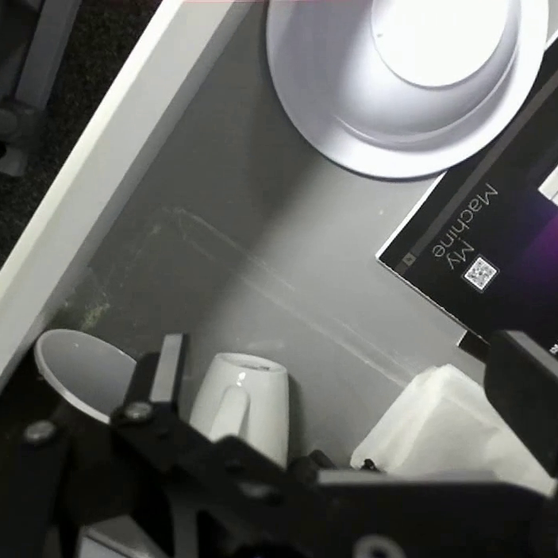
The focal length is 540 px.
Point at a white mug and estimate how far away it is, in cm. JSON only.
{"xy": [242, 399], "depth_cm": 30.8}
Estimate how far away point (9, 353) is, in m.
0.23
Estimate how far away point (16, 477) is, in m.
0.10
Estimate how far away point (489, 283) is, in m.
0.36
